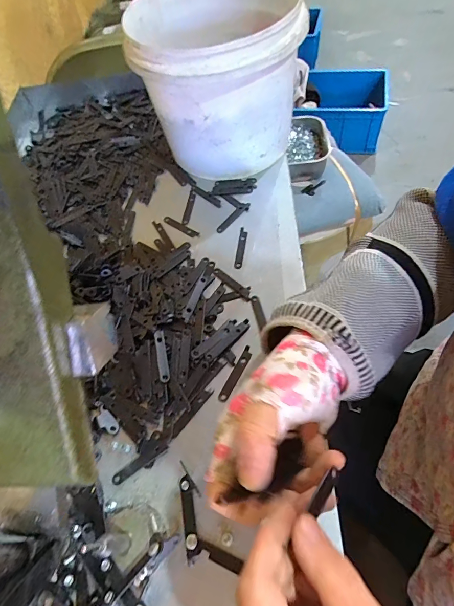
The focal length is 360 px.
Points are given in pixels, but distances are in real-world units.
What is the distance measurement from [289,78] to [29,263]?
386 millimetres

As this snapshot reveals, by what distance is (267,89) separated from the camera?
0.37 meters

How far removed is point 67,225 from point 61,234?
0.047ft

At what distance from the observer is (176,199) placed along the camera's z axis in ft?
1.49

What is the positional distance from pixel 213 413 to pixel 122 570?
122mm

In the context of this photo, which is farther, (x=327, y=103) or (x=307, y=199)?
(x=327, y=103)

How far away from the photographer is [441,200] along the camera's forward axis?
0.30m

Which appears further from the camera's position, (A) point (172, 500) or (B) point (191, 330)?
(B) point (191, 330)

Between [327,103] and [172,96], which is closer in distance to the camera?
[172,96]

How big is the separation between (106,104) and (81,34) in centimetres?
231.6

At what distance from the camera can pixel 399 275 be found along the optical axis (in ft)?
0.93

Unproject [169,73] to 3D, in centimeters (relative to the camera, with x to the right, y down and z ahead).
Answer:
(-5.4, -21.7, 34.4)

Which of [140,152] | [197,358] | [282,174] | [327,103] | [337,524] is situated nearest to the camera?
[337,524]

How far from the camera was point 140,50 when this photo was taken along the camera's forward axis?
1.142 ft

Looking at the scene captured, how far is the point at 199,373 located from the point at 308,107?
5.088ft

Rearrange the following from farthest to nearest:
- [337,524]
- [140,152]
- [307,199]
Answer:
1. [307,199]
2. [140,152]
3. [337,524]

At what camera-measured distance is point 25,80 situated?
1888 mm

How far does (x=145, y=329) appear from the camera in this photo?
0.34 meters

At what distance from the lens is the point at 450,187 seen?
0.973 feet

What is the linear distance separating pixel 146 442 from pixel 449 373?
0.24 m

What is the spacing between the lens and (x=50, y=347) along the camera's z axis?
118mm

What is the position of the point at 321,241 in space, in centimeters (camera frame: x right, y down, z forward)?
(22.1, -14.4, 84.9)

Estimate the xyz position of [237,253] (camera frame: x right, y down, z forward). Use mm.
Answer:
(11, -54, 393)
